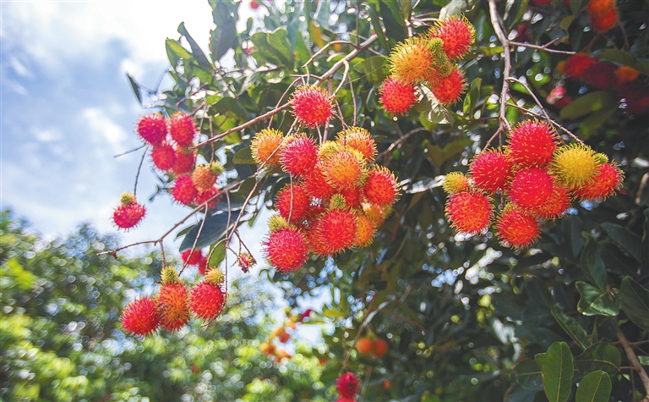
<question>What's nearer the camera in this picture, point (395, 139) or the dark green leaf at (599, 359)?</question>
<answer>The dark green leaf at (599, 359)</answer>
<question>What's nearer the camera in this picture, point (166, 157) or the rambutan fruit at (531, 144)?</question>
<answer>The rambutan fruit at (531, 144)</answer>
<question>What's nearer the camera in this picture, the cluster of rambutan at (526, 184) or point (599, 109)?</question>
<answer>The cluster of rambutan at (526, 184)</answer>
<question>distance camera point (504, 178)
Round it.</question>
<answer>42 centimetres</answer>
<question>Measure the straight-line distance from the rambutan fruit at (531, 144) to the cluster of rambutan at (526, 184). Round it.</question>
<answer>4 centimetres</answer>
